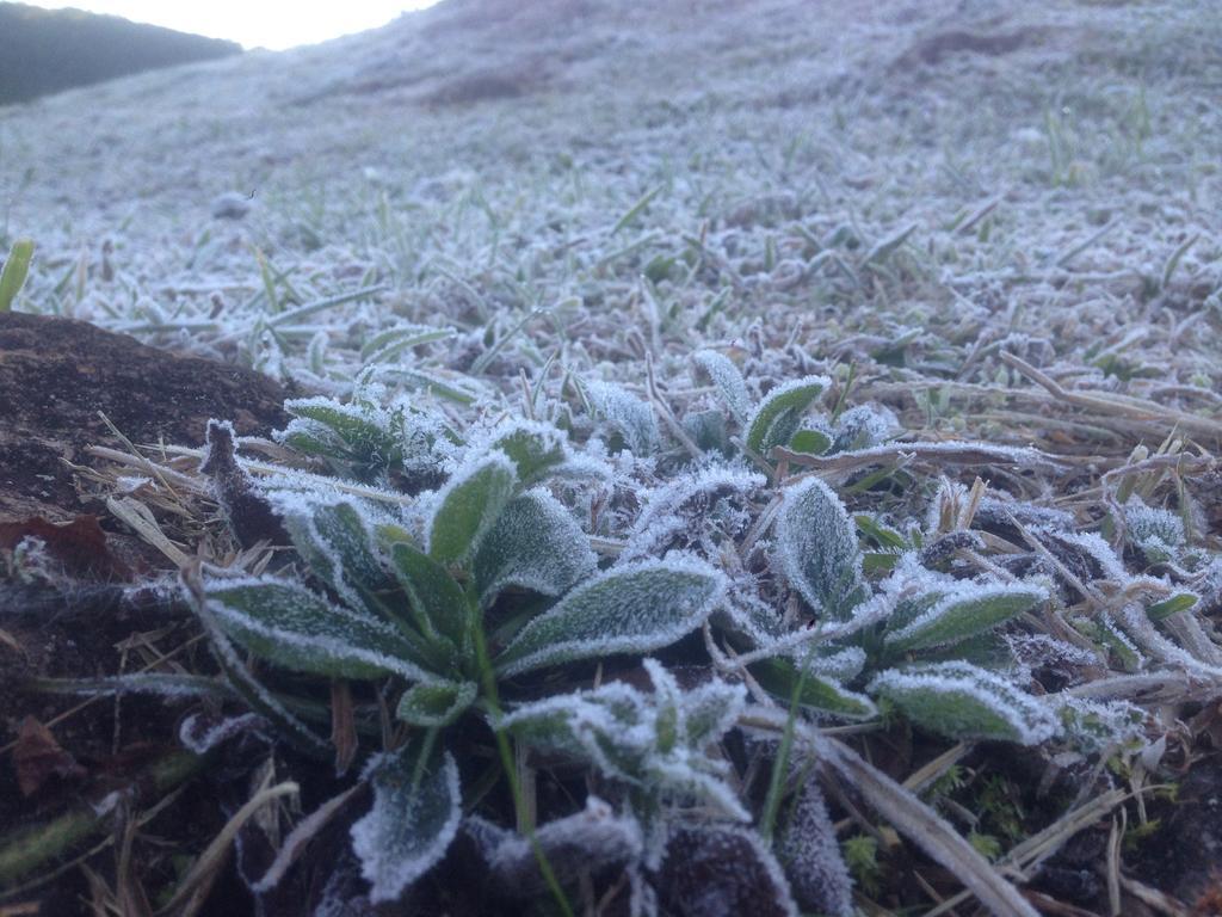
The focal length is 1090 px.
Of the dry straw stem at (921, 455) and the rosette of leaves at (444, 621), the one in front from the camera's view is the rosette of leaves.
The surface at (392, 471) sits 28.3 cm from the camera.
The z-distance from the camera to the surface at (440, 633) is 22.8 cm.
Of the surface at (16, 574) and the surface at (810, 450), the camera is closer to the surface at (16, 574).
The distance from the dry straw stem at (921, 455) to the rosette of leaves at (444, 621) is 13.5 cm.
